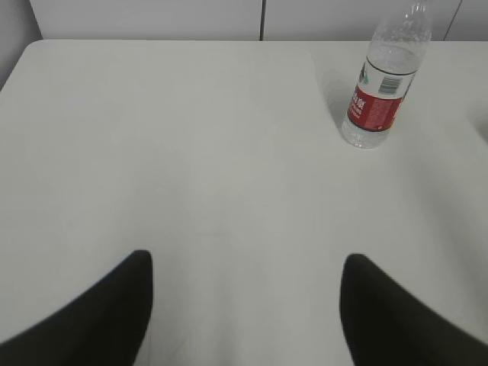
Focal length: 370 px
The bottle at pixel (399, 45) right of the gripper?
Yes
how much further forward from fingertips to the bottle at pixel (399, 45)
33.8 cm
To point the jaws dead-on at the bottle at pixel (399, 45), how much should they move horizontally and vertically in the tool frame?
Right: 16.5 cm / up: 5.5 cm
